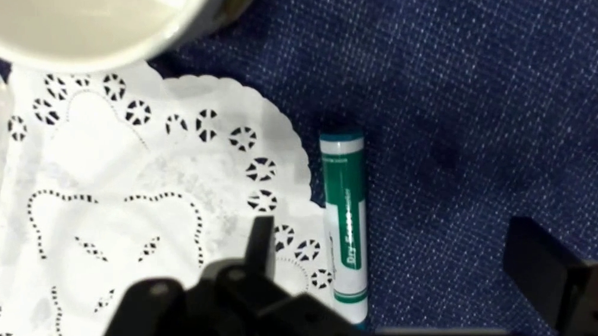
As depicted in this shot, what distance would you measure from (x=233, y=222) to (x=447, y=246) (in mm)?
106

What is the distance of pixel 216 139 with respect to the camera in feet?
0.676

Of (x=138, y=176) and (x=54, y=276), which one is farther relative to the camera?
(x=54, y=276)

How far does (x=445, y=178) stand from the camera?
201 mm

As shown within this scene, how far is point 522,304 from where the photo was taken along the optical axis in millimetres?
211

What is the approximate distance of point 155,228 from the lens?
228mm

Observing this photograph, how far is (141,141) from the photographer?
0.704 feet

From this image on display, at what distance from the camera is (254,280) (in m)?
0.113

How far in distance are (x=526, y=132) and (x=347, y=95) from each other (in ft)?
0.258

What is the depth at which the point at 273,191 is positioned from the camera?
0.212m

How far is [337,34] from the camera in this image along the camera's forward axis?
0.623 feet

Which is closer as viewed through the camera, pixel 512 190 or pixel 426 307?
pixel 512 190

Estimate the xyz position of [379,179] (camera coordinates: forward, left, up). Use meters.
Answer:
(0.206, -0.038, -0.005)

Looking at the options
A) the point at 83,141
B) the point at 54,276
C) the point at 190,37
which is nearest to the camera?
the point at 190,37

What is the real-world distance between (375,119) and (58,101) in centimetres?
15.3

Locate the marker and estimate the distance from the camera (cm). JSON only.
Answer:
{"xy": [346, 217], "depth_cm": 19.6}

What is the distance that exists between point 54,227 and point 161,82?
0.346ft

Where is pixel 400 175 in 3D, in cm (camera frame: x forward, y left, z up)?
(20.4, -4.8, -0.3)
